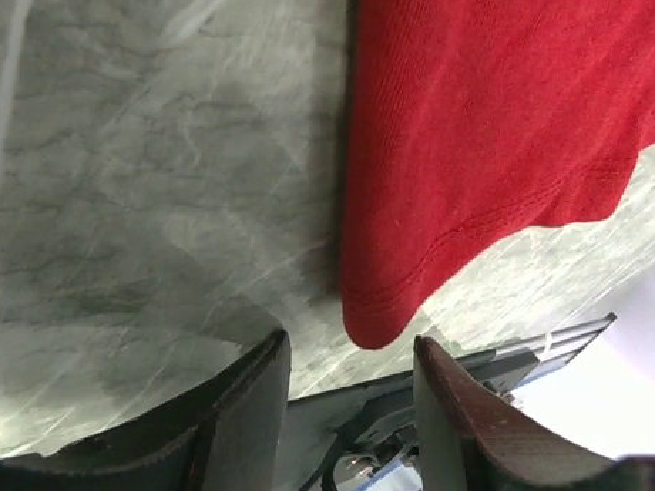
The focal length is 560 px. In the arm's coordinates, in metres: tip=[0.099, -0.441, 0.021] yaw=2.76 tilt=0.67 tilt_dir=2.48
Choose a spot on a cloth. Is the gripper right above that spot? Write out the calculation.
Cloth: at (527, 60)
Where the gripper would land: (345, 343)
Offset right in the picture: about 0.053 m
Offset up in the picture: about 0.062 m
Picture right, in the arm's axes = (cos(yaw), sin(yaw)) = (cos(2.76), sin(2.76)) = (-0.928, 0.372)
Picture up, in the arm's axes = (-sin(yaw), cos(yaw)) = (-0.372, -0.928)
Move = offset right * picture right + offset up * picture up = 0.053 * (-0.928, 0.372) + 0.062 * (-0.372, -0.928) = (-0.072, -0.038) m
Goal = tip + move = (0.099, -0.441) + (-0.072, -0.038) = (0.027, -0.479) m
Length of the move = sqrt((-0.072)^2 + (-0.038)^2) = 0.081 m
Lined up (within 0.02 m)? 0.081 >= 0.02, so no
